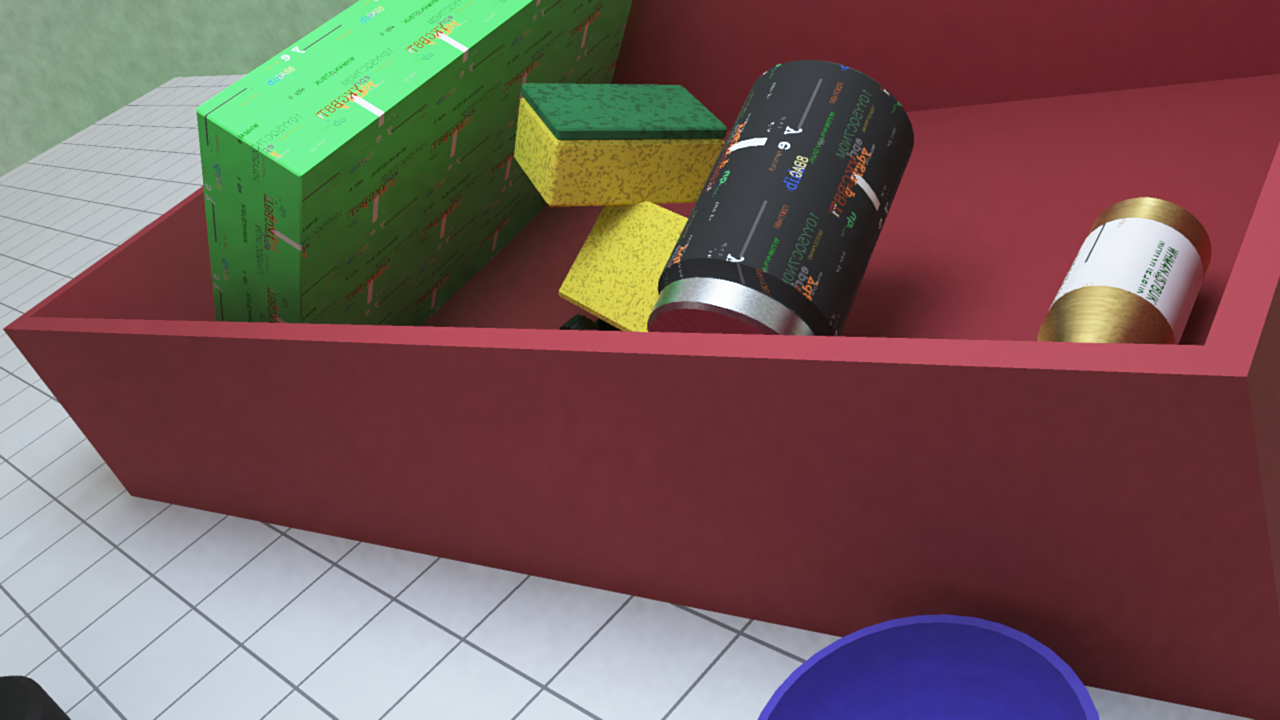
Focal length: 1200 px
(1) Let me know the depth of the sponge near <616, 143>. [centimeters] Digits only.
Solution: 55
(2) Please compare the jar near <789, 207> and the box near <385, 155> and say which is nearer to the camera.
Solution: jar
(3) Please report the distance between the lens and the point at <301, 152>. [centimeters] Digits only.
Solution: 52
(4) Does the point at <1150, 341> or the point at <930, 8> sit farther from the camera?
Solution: point at <930, 8>
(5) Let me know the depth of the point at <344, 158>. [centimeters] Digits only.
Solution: 53
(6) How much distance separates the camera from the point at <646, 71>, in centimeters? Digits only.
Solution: 81
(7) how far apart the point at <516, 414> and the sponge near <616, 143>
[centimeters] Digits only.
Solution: 17
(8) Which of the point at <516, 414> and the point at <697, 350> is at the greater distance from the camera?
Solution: point at <516, 414>
